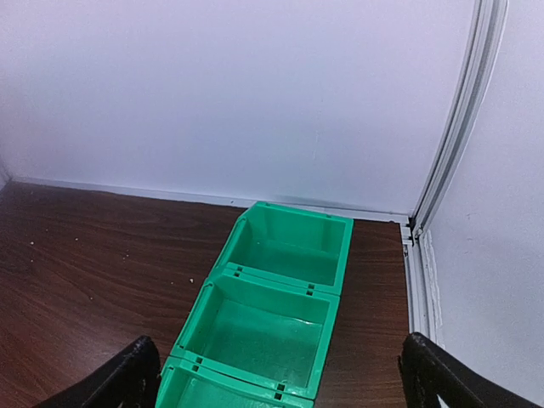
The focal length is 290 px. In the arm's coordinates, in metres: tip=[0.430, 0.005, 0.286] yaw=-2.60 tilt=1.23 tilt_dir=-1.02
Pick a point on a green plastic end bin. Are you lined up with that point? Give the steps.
Green plastic end bin: pixel (287, 246)
Where the gripper would land if lowered vertically: below the image
Offset right in the image ≈ 0.004 m
Offset up in the image ≈ 0.253 m
Image right, in the arm's axes = (cos(yaw), sin(yaw)) = (cos(-2.60), sin(-2.60)) = (-0.857, -0.516)
Image up, in the arm's axes = (-sin(yaw), cos(yaw)) = (0.516, -0.857)
Move = offset right · image right + offset up · image up = 0.004 · (-0.857, -0.516) + 0.253 · (0.516, -0.857) = (0.127, -0.219) m
Goal = tip + move = (0.430, 0.005) + (0.127, -0.219) = (0.557, -0.214) m
Length of the move = √(0.127² + (-0.219)²) = 0.253 m
Lined up (within 0.02 m)? 0.253 ≥ 0.02, so no
